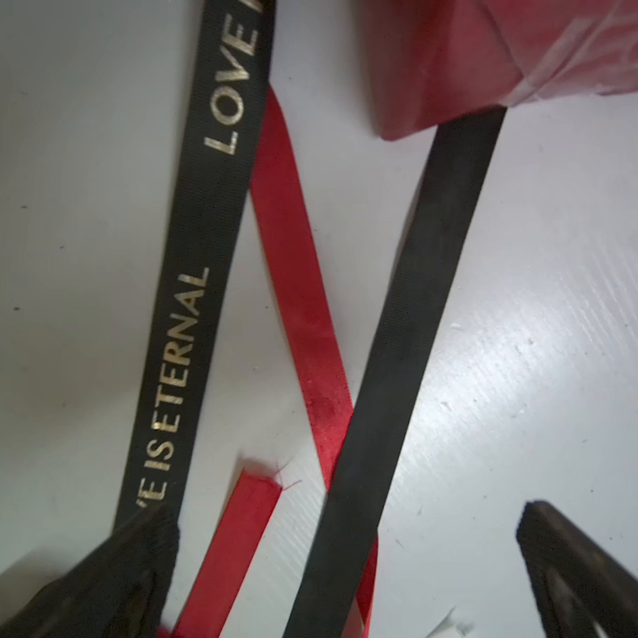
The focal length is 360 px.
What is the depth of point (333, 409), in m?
0.152
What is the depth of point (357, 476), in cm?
15.7
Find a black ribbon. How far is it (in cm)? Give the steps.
Position in the image: (235, 36)
Opposite edges: (163, 258), (228, 270)
Size in pixels = sqrt((228 - 163)^2 + (270 - 258)^2) = 66 px
True size ≈ 2.5 cm
Depth = focal length * true size / size in pixels = 360 * 2.5 / 66 = 13.6 cm
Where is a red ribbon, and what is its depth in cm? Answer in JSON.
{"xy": [285, 231], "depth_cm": 13.9}
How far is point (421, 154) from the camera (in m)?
0.141
